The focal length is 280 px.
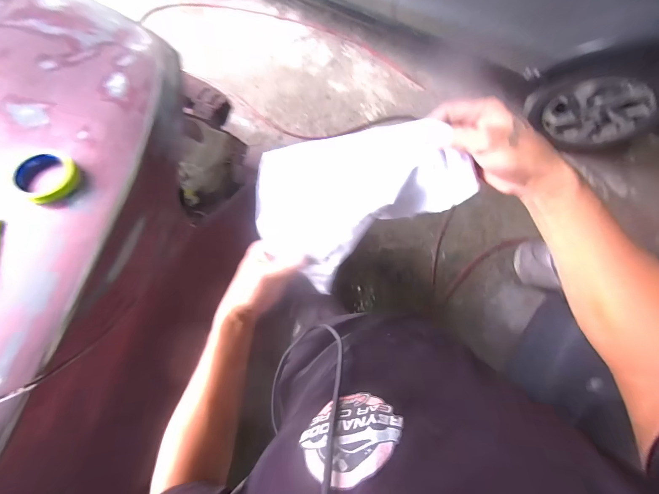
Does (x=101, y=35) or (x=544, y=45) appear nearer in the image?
(x=101, y=35)

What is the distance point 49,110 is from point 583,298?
874mm

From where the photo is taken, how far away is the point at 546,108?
1.494m

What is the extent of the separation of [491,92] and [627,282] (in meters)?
1.697

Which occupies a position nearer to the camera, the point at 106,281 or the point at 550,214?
the point at 550,214

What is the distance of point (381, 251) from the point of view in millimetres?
1458

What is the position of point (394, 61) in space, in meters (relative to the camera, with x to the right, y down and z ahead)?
(0.412, -1.176, 1.759)

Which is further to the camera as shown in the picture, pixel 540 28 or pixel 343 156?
pixel 540 28

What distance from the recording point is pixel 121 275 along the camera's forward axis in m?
0.466

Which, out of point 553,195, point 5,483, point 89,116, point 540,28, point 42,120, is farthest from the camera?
point 540,28

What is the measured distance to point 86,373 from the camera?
422mm

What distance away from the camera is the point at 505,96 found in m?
1.537

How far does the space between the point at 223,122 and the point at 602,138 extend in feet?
6.755

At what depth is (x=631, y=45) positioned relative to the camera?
1113mm

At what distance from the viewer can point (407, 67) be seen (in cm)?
174.9

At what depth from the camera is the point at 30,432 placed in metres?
0.368

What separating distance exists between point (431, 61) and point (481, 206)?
36.65 inches

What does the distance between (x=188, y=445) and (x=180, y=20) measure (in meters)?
2.205

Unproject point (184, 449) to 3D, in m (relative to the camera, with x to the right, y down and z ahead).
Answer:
(-0.173, 0.241, 0.331)

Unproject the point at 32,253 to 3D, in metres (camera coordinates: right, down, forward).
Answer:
(-0.467, 0.010, 0.436)

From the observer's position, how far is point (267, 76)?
1486 millimetres

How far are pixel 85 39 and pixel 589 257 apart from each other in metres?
1.010

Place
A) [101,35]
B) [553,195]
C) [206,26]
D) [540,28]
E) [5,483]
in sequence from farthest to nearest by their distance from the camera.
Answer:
[206,26], [540,28], [101,35], [5,483], [553,195]
